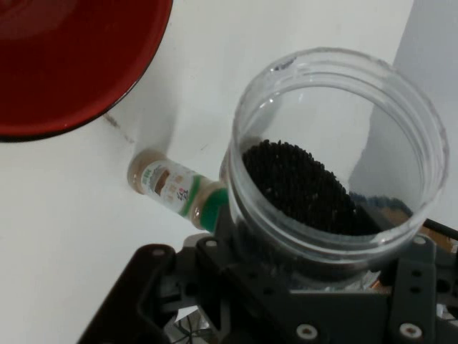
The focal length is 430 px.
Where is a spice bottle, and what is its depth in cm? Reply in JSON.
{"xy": [196, 197], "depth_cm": 30.6}
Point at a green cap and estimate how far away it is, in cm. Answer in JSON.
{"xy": [218, 198], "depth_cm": 29.9}
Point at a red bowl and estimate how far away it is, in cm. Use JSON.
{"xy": [74, 55], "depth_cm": 23.5}
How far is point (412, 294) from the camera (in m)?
0.11
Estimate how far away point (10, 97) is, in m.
0.20
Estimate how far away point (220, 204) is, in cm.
29.6
